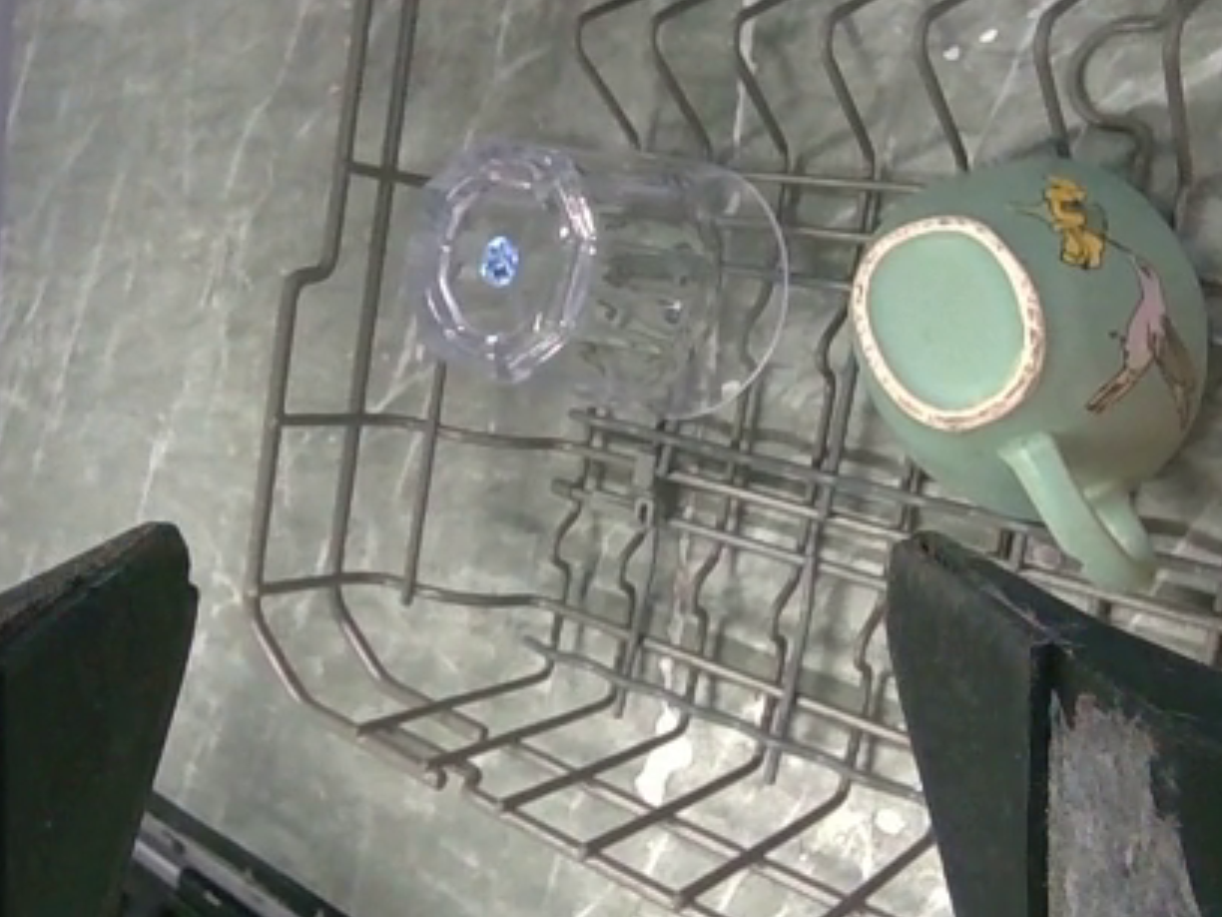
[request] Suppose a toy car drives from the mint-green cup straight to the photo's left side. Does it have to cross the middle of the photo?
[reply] yes
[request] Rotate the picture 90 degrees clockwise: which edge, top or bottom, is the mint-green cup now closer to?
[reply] bottom
